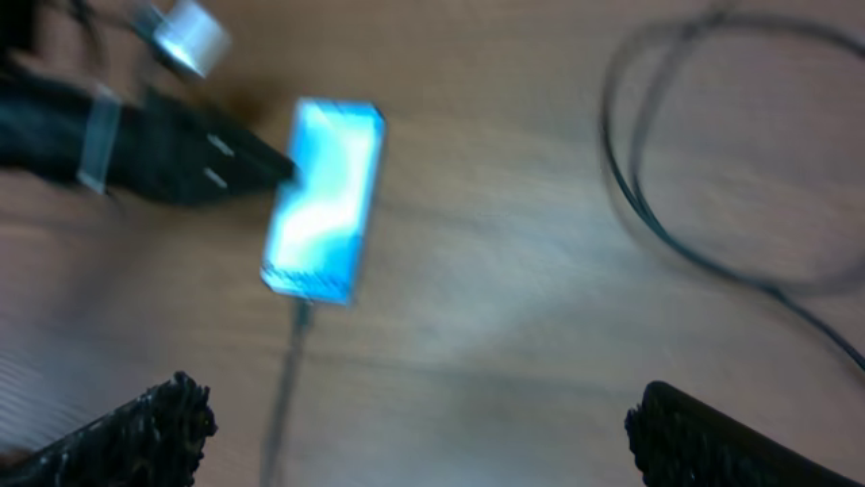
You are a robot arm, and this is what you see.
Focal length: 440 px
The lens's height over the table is 0.33m.
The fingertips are 0.23m off the table.
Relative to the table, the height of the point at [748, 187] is 0.00m.
